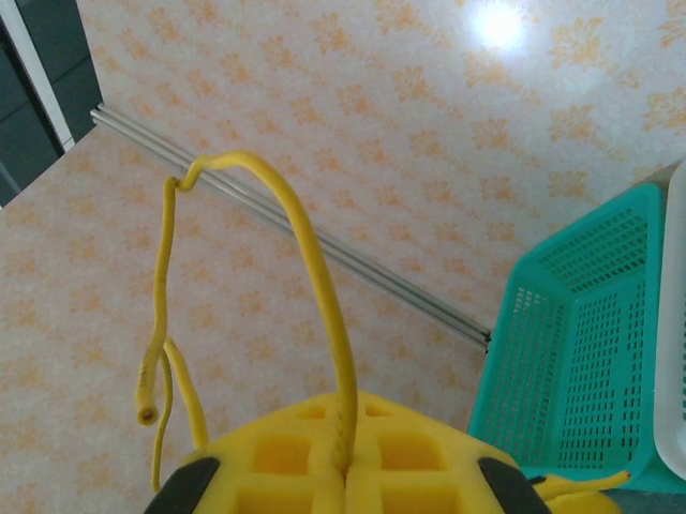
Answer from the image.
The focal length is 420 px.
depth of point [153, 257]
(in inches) 31.1 inches, roughly.
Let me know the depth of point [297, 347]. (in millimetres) About 807 millimetres from the camera.
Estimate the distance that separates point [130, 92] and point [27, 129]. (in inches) Close to 102.0 inches.
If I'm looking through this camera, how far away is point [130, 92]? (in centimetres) 80.0 centimetres or so.
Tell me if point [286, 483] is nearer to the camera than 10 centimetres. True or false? true
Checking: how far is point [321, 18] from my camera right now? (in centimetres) Somewhere near 51.7 centimetres.
